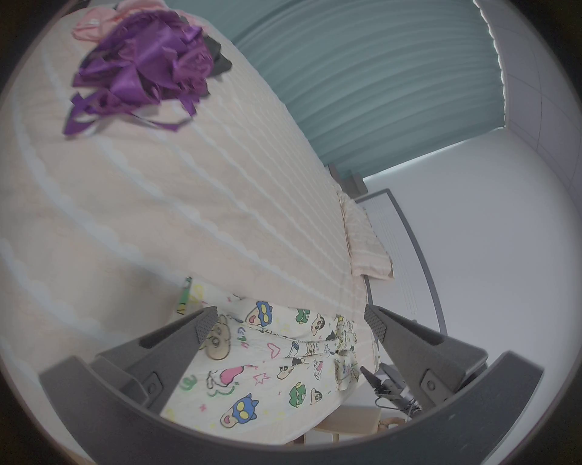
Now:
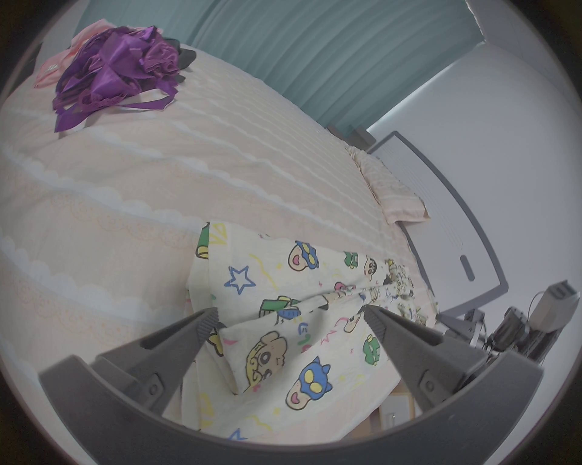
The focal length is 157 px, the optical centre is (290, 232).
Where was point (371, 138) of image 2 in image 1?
[364, 188]
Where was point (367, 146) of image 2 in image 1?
[358, 194]
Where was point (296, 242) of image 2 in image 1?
[257, 304]
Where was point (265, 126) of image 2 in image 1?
[267, 166]
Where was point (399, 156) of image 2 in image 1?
[384, 213]
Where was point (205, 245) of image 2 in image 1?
[184, 303]
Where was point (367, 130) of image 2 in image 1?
[363, 179]
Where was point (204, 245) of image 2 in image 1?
[183, 303]
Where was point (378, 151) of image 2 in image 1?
[366, 202]
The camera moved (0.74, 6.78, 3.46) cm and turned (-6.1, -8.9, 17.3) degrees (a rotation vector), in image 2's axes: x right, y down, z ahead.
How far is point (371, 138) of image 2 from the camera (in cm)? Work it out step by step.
Match in image 1: (364, 188)
Lens distortion: too large to triangulate
Depth by eye ≈ 130.4 cm
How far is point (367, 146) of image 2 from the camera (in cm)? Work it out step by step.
Match in image 1: (358, 194)
Lens distortion: too large to triangulate
Depth by eye ≈ 130.6 cm
